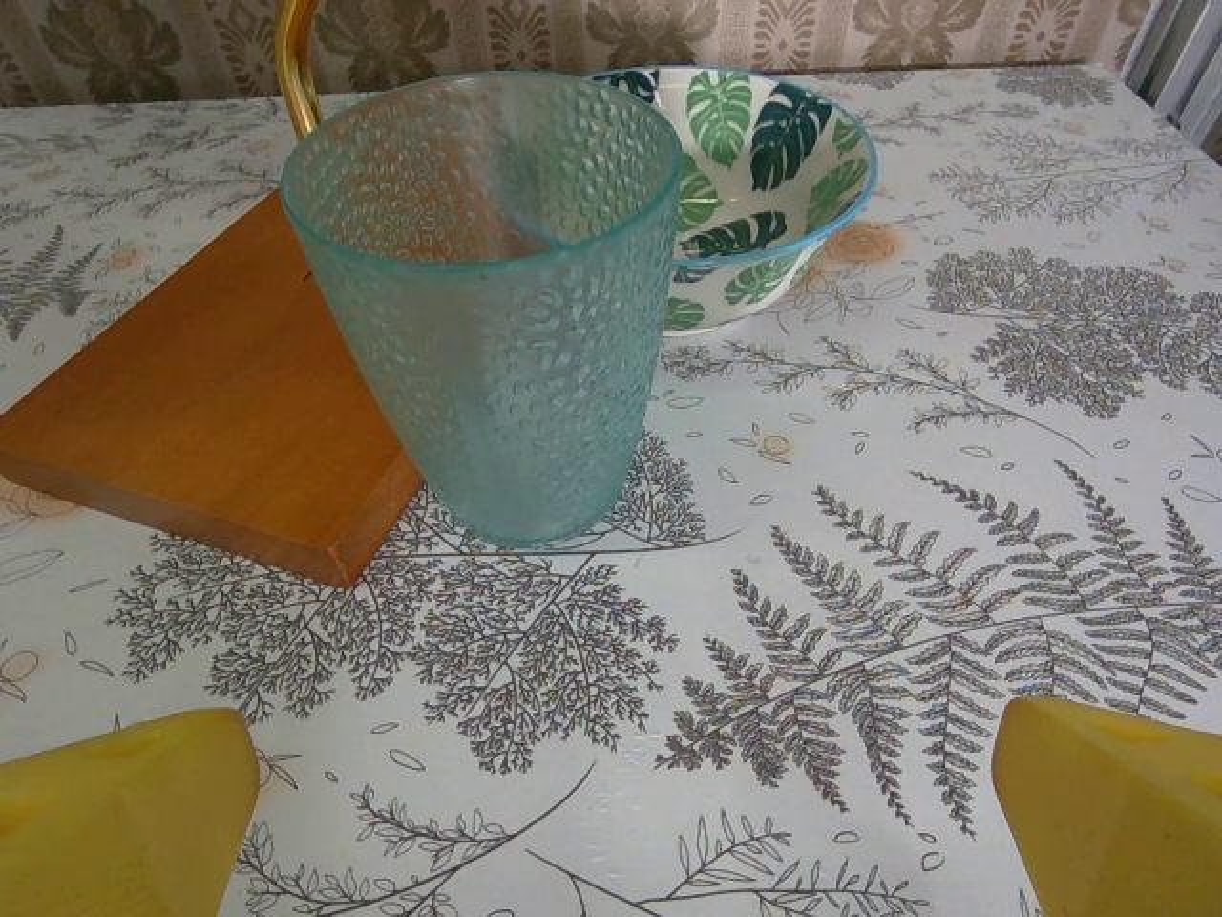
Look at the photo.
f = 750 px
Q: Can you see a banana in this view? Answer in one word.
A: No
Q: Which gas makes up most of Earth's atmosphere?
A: Nitrogen makes up most of Earth's atmosphere.
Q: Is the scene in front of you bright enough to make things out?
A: Yes, the scene is lit well enough to see the objects clearly.
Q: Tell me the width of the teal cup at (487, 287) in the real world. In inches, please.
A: My estimate is 2.7 in.
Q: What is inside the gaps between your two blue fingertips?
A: Your fingertips are yellow, not blue.
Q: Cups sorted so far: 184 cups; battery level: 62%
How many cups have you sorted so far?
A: You have sorted 184 cups so far.
